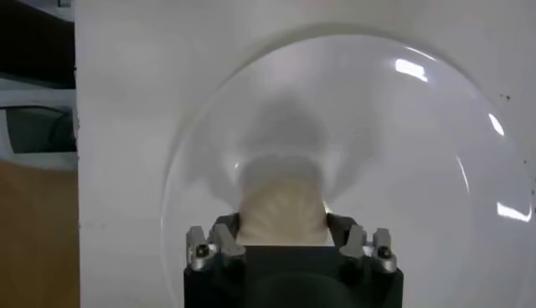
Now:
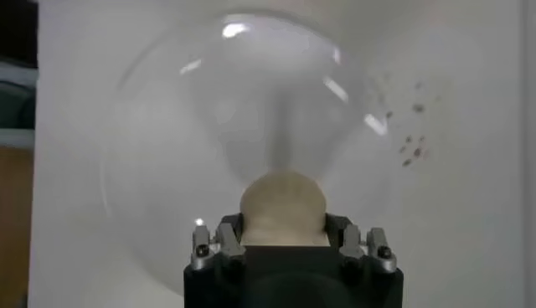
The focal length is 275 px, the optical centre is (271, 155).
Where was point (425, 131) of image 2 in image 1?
out of view
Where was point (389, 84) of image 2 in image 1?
[514, 110]
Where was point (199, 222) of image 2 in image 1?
hidden
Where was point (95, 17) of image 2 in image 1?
[142, 49]
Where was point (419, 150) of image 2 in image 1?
out of view
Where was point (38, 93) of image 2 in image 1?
[80, 149]
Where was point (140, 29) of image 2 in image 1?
[196, 61]
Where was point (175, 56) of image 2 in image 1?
[244, 95]
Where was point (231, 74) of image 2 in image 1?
[313, 112]
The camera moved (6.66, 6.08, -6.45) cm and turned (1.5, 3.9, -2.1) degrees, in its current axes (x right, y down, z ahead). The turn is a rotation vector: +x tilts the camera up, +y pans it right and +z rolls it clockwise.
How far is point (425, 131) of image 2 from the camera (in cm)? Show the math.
In image 1: out of view, so can't triangulate
Estimated depth ≈ 34.1 cm
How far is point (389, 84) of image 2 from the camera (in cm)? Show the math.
In image 1: (514, 110)
Lens distortion: small
Corrected for the turn = (514, 110) rotated by (-1.5, -3.9, 2.1) degrees = (483, 128)
Parallax in x = 483 − 389 = 94 px
Pixels from centre = 483 − 271 = 212 px
Depth = (focal length × move right − pixels from centre × move ahead) / parallax = (275 × 6.66 − 212 × (-6.45)) / 94 = (1831.5 − (-1367.4)) / 94 = 3198.9 / 94 = 34.0 cm
